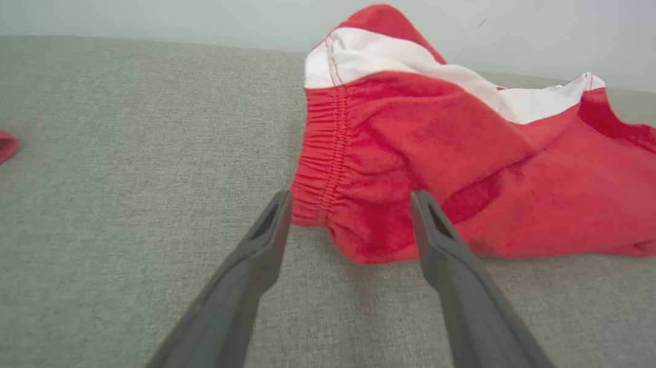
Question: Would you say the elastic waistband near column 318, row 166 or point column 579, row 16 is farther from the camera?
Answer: point column 579, row 16

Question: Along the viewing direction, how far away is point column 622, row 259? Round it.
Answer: 0.16 meters

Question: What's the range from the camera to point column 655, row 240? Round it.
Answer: 0.15 meters

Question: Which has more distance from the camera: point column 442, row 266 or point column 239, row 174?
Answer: point column 239, row 174

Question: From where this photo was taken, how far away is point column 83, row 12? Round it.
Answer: 0.36 meters

